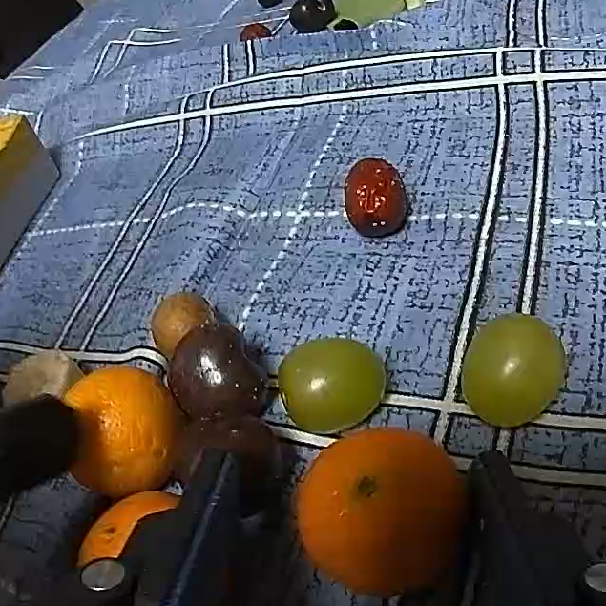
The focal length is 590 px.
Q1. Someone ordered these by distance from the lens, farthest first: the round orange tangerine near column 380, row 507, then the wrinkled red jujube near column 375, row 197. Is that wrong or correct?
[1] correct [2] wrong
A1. [2] wrong

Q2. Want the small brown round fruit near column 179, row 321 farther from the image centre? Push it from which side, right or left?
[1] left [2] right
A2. [2] right

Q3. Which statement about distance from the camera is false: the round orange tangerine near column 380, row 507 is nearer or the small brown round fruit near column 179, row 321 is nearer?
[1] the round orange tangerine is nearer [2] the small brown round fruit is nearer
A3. [2] the small brown round fruit is nearer

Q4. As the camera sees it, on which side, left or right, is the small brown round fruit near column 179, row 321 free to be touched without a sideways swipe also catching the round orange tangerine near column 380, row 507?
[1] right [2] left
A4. [2] left

